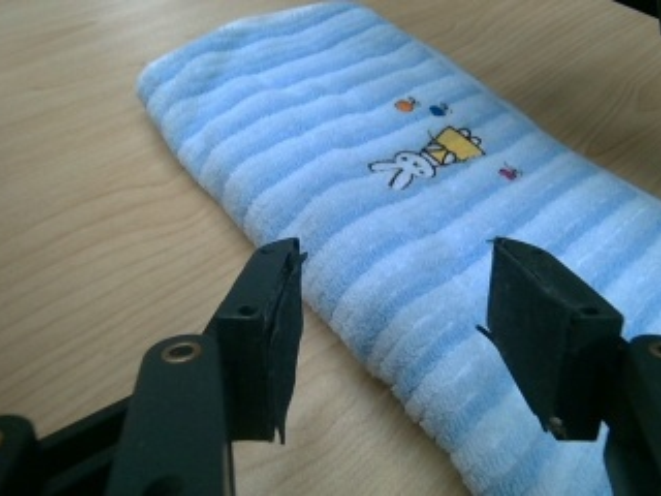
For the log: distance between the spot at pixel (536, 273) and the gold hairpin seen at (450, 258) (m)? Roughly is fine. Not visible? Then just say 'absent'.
absent
